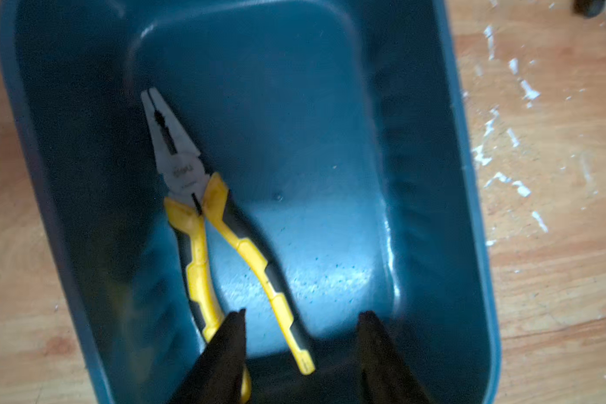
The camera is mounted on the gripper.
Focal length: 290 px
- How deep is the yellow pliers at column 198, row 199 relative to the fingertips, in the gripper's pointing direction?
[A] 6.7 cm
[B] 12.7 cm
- A
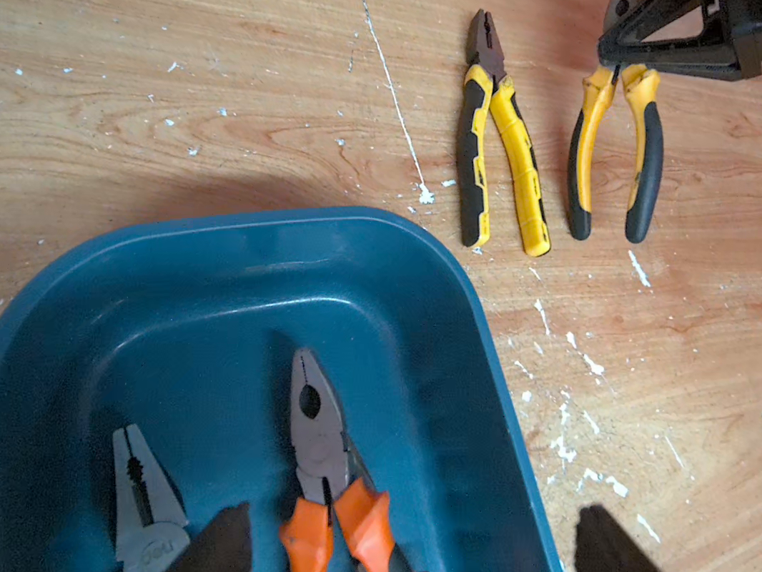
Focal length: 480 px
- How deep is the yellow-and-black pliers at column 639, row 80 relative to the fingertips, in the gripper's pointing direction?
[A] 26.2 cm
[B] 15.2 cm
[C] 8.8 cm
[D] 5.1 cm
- A
